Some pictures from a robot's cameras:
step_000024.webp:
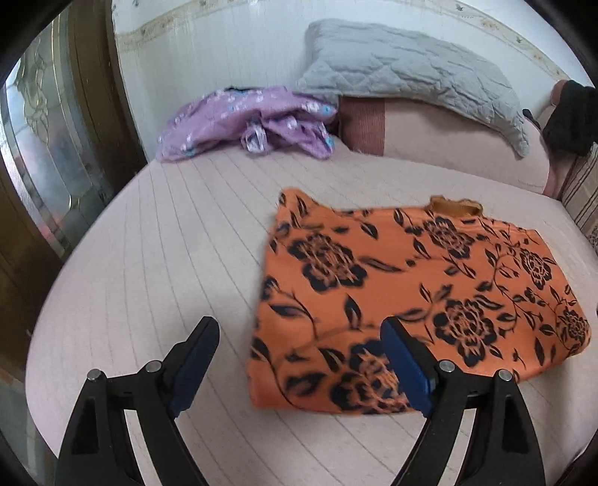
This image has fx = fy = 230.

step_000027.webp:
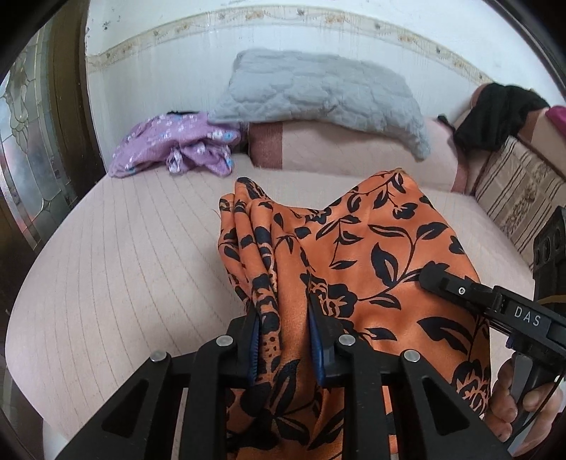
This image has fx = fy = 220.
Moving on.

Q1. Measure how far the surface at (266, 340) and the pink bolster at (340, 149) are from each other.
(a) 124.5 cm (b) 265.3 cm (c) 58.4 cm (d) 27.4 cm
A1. c

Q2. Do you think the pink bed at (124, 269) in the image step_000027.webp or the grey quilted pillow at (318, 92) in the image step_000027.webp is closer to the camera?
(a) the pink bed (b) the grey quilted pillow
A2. a

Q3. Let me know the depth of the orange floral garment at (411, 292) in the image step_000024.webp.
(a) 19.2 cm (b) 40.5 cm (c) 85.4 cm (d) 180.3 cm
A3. a

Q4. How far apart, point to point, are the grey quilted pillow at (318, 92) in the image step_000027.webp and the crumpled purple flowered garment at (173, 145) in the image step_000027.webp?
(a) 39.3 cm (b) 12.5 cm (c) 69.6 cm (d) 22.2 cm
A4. a

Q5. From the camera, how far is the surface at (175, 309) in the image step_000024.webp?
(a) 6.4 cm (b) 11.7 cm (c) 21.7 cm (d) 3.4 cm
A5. c

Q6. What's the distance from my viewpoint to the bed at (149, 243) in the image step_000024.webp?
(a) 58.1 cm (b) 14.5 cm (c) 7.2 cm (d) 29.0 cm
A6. d

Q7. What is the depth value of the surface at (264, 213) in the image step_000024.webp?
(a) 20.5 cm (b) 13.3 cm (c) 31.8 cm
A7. c

